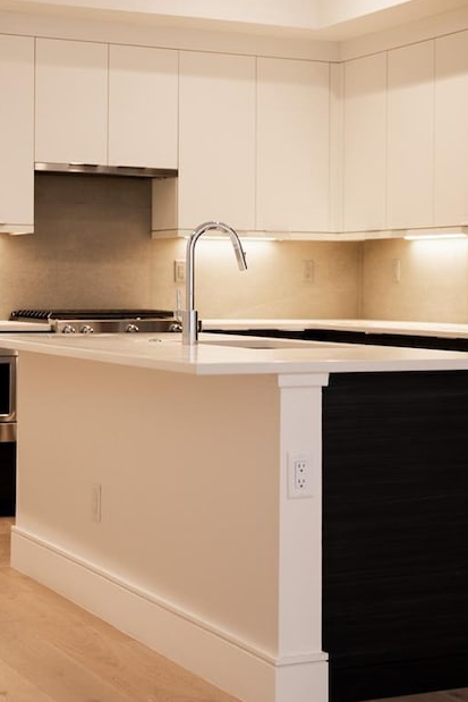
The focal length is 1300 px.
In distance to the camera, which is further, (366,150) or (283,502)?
(366,150)

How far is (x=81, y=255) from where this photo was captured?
6826 mm

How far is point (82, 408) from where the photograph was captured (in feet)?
14.7

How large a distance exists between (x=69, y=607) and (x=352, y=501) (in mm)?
1466

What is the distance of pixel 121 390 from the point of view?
417 centimetres

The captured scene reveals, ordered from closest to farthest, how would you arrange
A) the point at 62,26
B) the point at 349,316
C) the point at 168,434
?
the point at 168,434, the point at 62,26, the point at 349,316

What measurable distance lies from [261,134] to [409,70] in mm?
898

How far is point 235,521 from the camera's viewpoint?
3439mm

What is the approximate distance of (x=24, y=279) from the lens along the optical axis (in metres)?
6.67

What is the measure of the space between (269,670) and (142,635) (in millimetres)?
811

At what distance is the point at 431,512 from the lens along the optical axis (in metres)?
3.40

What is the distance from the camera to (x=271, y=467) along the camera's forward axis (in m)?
3.24

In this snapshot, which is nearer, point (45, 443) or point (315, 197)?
point (45, 443)

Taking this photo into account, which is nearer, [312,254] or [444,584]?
[444,584]

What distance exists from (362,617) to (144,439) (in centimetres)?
101

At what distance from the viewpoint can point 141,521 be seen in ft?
13.3

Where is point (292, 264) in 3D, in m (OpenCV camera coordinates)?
(0.34, -0.49, 7.39)

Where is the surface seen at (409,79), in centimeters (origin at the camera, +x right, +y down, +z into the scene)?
(87, -134, 636)

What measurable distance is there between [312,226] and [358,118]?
63 cm

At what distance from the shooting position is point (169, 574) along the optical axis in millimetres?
3850

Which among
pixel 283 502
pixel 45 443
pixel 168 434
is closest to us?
pixel 283 502

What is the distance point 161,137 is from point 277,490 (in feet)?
12.1

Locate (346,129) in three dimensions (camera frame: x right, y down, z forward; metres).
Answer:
(0.60, -1.19, 6.95)
